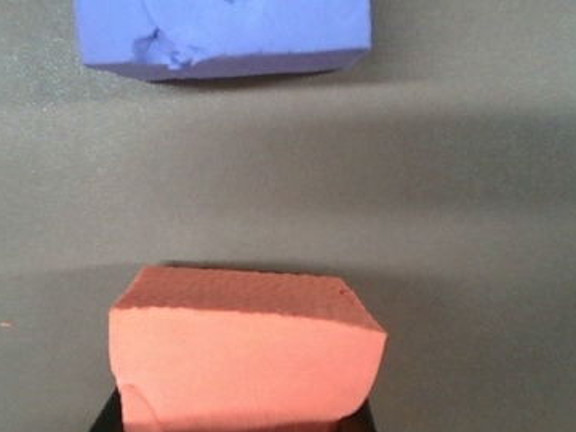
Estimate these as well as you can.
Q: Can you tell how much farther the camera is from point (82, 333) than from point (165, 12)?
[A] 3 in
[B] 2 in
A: A
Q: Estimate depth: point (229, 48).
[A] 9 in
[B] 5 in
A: B
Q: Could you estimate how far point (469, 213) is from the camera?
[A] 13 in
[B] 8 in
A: B
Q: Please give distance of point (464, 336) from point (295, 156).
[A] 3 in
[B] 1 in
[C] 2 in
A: A
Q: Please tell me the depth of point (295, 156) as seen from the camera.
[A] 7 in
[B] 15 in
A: A
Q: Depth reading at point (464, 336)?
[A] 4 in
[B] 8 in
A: B
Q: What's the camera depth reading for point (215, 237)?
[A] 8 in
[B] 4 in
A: A
